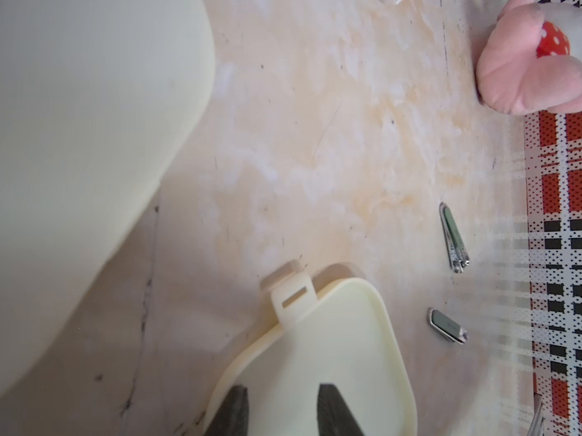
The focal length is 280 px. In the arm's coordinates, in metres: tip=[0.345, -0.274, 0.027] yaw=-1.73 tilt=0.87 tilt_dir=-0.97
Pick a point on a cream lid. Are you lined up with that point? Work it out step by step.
Cream lid: pixel (352, 341)
Where the gripper would land if it went straight down: (259, 388)
Gap right in the picture ≈ 0.056 m
Gap up in the picture ≈ 0.008 m
Picture right, in the arm's axes = (cos(yaw), sin(yaw)) = (cos(-1.73), sin(-1.73)) = (-0.159, -0.987)
Picture up, in the arm's axes = (-sin(yaw), cos(yaw)) = (0.987, -0.159)
Move = gap right × picture right + gap up × picture up = 0.056 × (-0.159, -0.987) + 0.008 × (0.987, -0.159) = (-0.001, -0.057) m
Target = tip + move = (0.345, -0.274) + (-0.001, -0.057) = (0.344, -0.331) m
Length of the move = √((-0.001)² + (-0.057)²) = 0.057 m
Lined up (within 0.02 m)? 0.057 ≥ 0.02, so no
